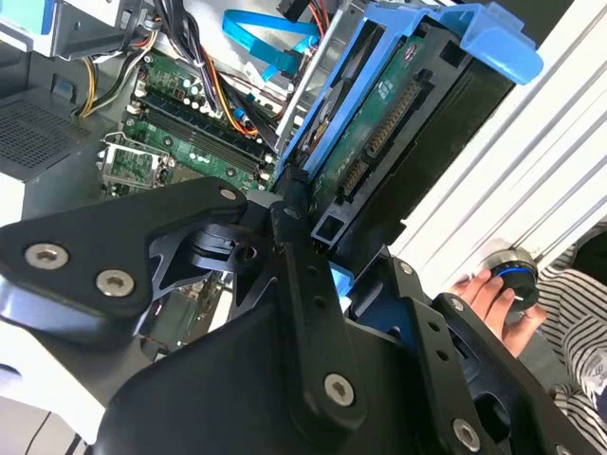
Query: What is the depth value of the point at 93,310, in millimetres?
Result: Approximately 62 millimetres.
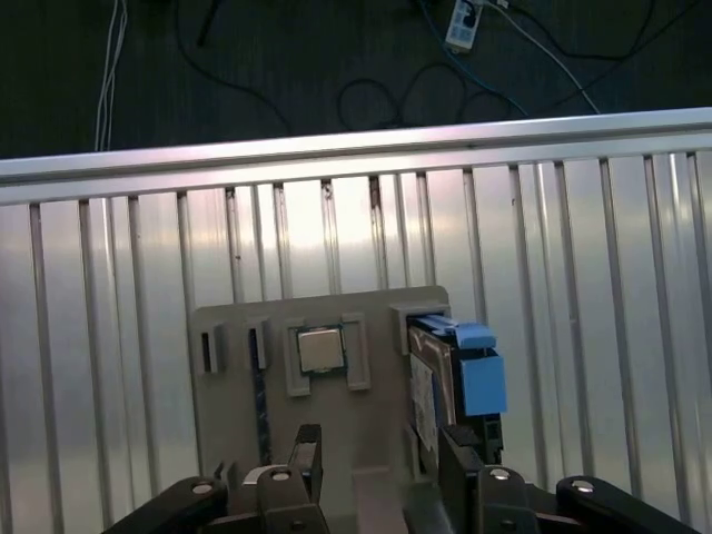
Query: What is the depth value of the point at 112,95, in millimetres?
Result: Approximately 1207 millimetres.
